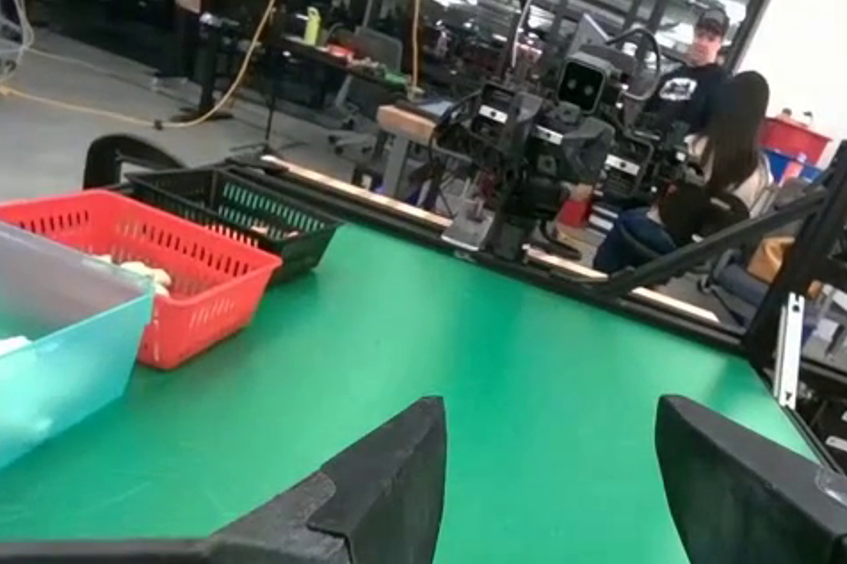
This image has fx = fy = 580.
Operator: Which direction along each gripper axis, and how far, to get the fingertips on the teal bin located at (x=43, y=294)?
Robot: 271 mm left, 40 mm down, 215 mm forward.
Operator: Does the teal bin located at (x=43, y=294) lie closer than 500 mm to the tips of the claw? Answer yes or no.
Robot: Yes.
